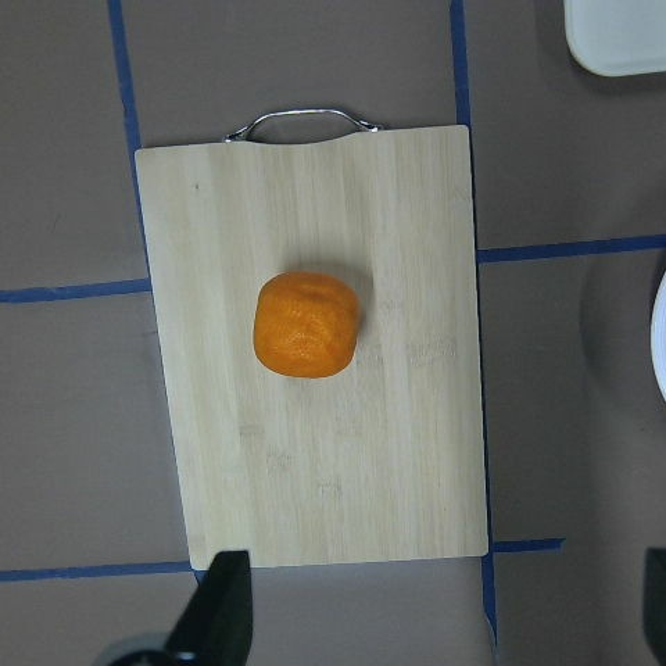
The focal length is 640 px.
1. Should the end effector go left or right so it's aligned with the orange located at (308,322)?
left
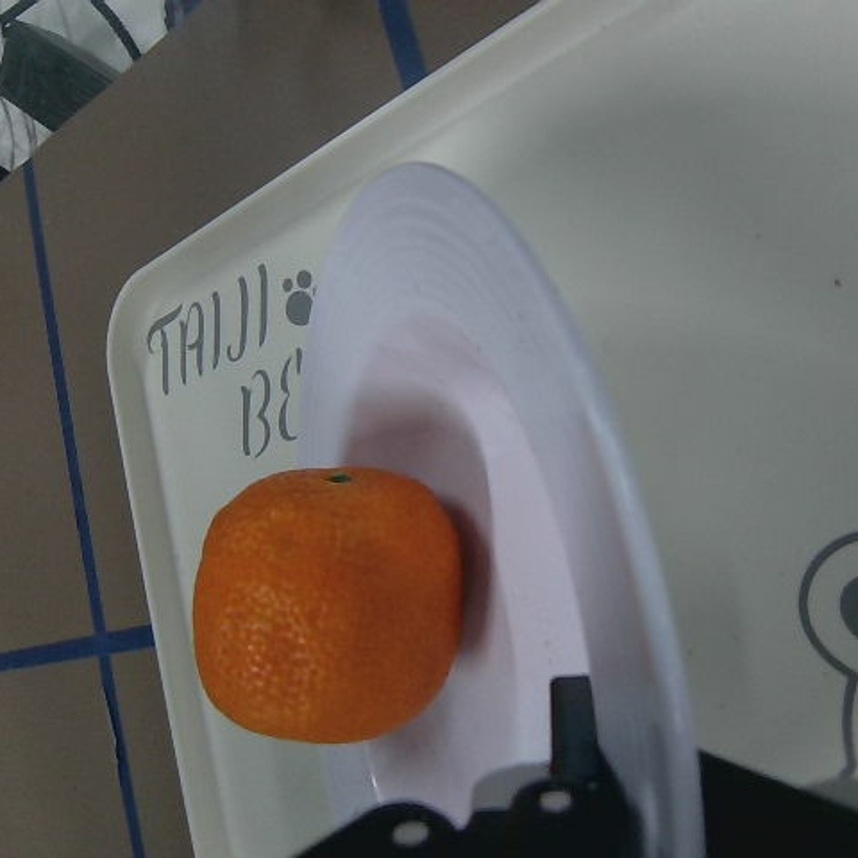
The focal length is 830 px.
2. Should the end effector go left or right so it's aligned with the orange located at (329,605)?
left
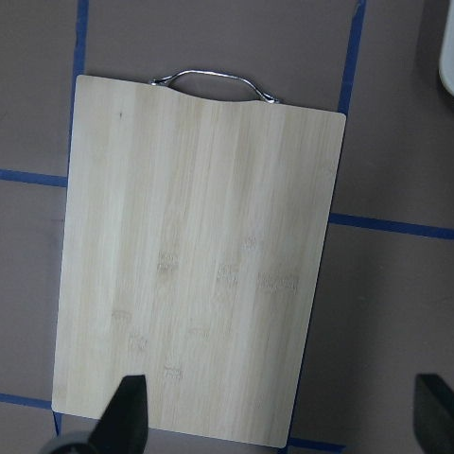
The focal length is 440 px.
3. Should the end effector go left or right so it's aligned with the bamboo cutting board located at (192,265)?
left
